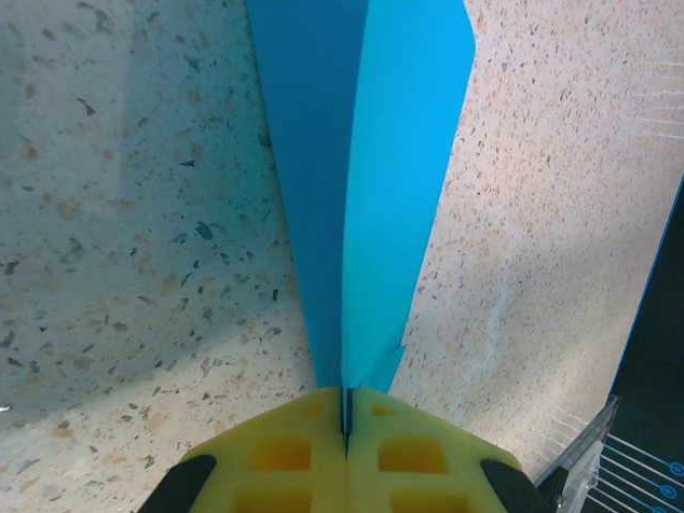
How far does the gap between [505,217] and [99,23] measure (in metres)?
0.179

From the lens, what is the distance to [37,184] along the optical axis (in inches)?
2.93

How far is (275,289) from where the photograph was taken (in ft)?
0.389

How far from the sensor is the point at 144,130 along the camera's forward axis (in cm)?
8.4

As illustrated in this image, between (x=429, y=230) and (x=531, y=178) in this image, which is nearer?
(x=429, y=230)

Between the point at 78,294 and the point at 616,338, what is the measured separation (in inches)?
21.73

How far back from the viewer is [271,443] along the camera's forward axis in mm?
70

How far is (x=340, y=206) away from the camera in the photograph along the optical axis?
112 mm

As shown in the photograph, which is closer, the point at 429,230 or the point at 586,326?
the point at 429,230

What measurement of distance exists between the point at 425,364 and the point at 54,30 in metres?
0.172

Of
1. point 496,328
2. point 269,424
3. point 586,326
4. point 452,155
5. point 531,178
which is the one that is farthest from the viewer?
point 586,326

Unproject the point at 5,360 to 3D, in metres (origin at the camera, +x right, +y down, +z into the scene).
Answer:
(-0.064, 0.020, 0.079)

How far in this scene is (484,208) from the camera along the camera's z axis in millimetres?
187

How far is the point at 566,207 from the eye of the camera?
10.07 inches

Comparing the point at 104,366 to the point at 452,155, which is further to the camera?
the point at 452,155

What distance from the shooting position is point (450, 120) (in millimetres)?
148

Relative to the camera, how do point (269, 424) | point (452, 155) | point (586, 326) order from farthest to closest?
point (586, 326), point (452, 155), point (269, 424)

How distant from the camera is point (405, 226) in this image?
0.143m

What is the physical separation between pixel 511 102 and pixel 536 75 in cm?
2.2

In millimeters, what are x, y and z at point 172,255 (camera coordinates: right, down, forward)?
(-39, 0, 95)

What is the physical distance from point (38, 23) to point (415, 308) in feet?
0.471

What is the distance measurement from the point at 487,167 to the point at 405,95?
7.0 centimetres

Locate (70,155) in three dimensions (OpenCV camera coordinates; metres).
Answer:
(-0.050, -0.019, 0.077)
